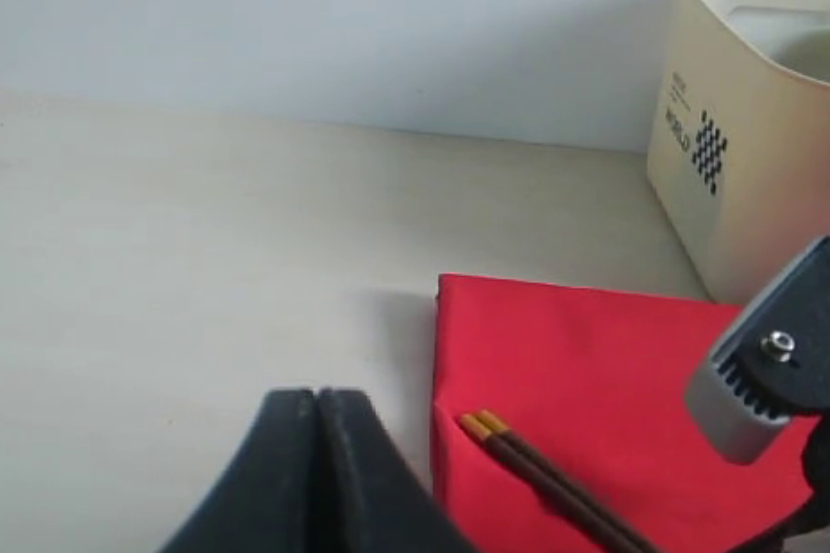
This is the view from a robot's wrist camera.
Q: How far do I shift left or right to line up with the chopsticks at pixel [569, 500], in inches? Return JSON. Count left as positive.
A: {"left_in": -3.9}
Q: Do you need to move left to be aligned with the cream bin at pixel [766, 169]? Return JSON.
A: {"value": false}
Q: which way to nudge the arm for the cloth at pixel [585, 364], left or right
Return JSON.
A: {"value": "right"}
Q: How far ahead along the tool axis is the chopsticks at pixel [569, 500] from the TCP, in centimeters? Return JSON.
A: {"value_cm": 18.7}
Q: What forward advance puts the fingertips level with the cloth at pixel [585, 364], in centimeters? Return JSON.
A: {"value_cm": 26.9}
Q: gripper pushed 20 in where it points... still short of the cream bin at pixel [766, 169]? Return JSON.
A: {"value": false}
